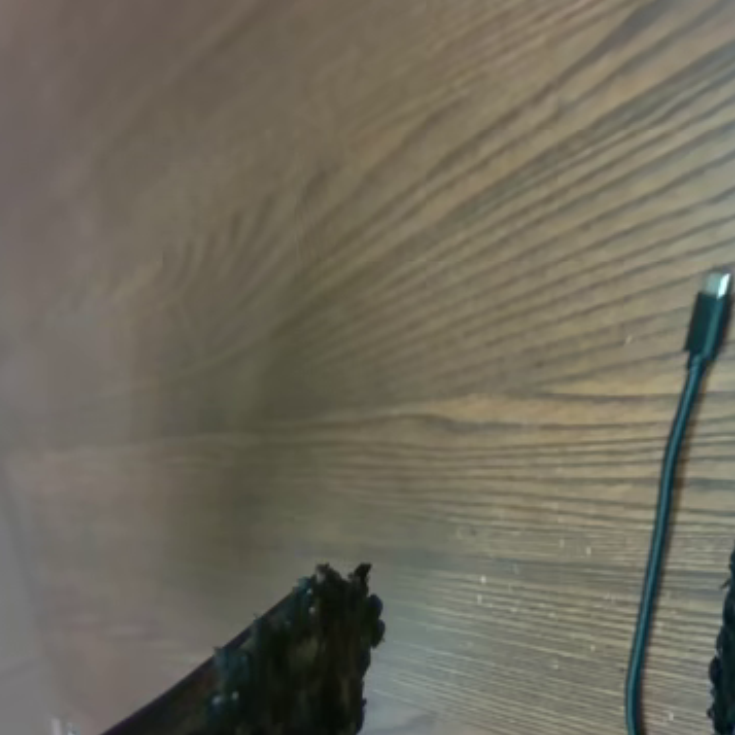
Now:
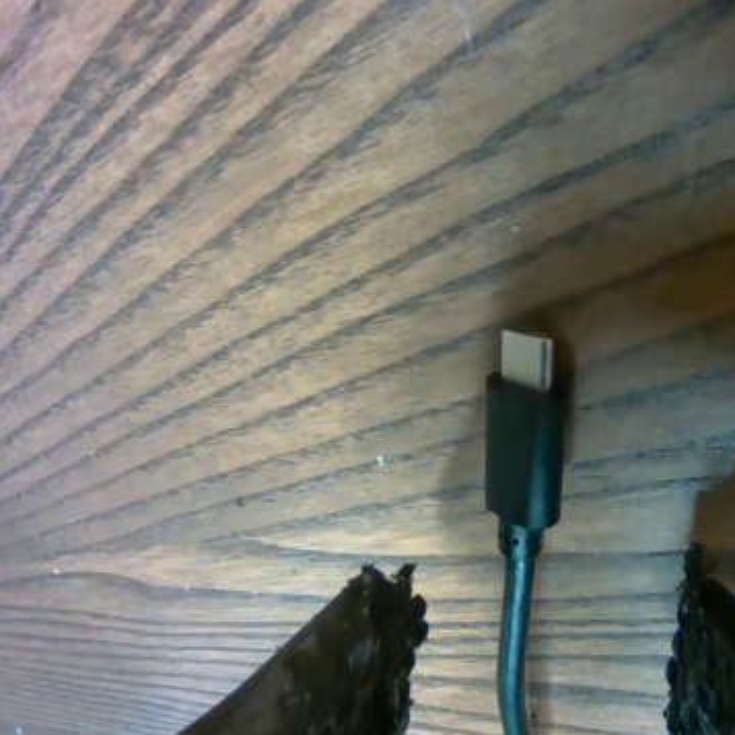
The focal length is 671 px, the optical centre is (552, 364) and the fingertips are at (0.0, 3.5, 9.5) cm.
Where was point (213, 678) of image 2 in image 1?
[468, 491]
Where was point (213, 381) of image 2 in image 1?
[552, 295]
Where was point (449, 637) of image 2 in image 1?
[635, 446]
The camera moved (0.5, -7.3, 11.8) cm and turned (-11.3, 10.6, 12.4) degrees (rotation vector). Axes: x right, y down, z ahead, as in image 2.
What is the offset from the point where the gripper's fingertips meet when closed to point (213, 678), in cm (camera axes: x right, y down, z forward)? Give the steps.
In image 1: (468, 491)
Lens distortion: small
With the camera's turn undone = (468, 491) rotated by (11.3, -10.6, -12.4) degrees = (357, 389)
Parallax in y = 389 − 678 = -289 px
Pixels from centre = 389 − 364 = 25 px
Depth = (focal length × move down − pixels from centre × move ahead) ÷ parallax = (671 × (-7.3) − 25 × 11.8) ÷ (-289) = (-4898.3 − 295) ÷ (-289) = -5193.3 ÷ (-289) = 18.0 cm
Right of the camera = (x − centre x) × depth ÷ focal length = (213 − 552) × 18.0 ÷ 671 = -9.1 cm
Down from the camera = (y − centre y) × depth ÷ focal length = (678 − 364) × 18.0 ÷ 671 = 8.4 cm
Offset = (right, down, depth) − fingertips = (-9.1, 8.4, 18.0) − (0.0, 3.5, 9.5) = (-9.1, 4.9, 8.5) cm
Would closing now pinch that exact spot? no
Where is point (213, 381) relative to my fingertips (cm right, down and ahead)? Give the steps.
In image 1: (552, 295)
Lens distortion: small
With the camera's turn undone = (552, 295) rotated by (11.3, -10.6, -12.4) degrees = (394, 170)
Parallax in y = 170 − 381 = -211 px
Pixels from centre = 170 − 364 = -194 px
Depth = (focal length × move down − pixels from centre × move ahead) ÷ parallax = (671 × (-7.3) − (-194) × 11.8) ÷ (-211) = (-4898.3 − (-2289.2)) ÷ (-211) = -2609.1 ÷ (-211) = 12.4 cm
Right of the camera = (x − centre x) × depth ÷ focal length = (213 − 552) × 12.4 ÷ 671 = -6.3 cm
Down from the camera = (y − centre y) × depth ÷ focal length = (381 − 364) × 12.4 ÷ 671 = 0.3 cm
Offset = (right, down, depth) − fingertips = (-6.3, 0.3, 12.4) − (0.0, 3.5, 9.5) = (-6.3, -3.2, 2.9) cm
Would closing now pinch that exact spot? no
